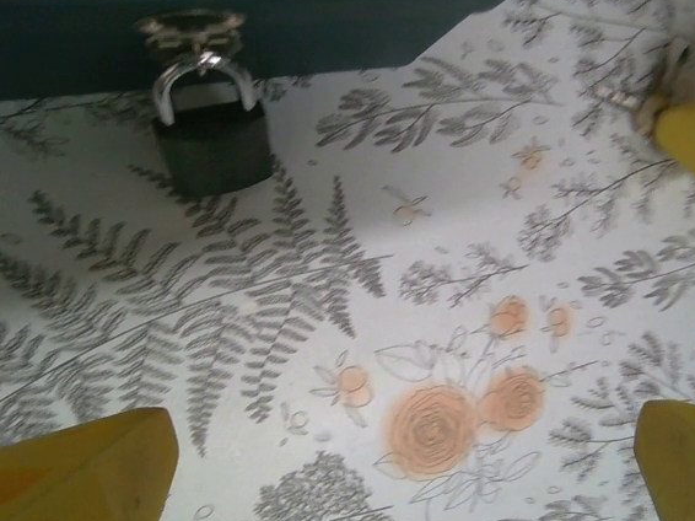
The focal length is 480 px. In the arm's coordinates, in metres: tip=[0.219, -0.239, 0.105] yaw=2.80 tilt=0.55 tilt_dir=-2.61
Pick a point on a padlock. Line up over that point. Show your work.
Padlock: at (214, 148)
Where the gripper would land: (315, 333)
Error right in the image ≈ -0.034 m
Error up in the image ≈ 0.063 m
Image right, in the arm's axes = (cos(yaw), sin(yaw)) = (cos(2.80), sin(2.80)) = (-0.942, 0.335)
Image up, in the arm's axes = (-sin(yaw), cos(yaw)) = (-0.335, -0.942)
Move = error right × image right + error up × image up = -0.034 × (-0.942, 0.335) + 0.063 × (-0.335, -0.942) = (0.011, -0.071) m
New position = tip + move = (0.219, -0.239) + (0.011, -0.071) = (0.230, -0.310) m
Length of the move = √(0.011² + (-0.071)²) = 0.072 m
Already lined up (within 0.02 m)? 0.072 ≥ 0.02, so no
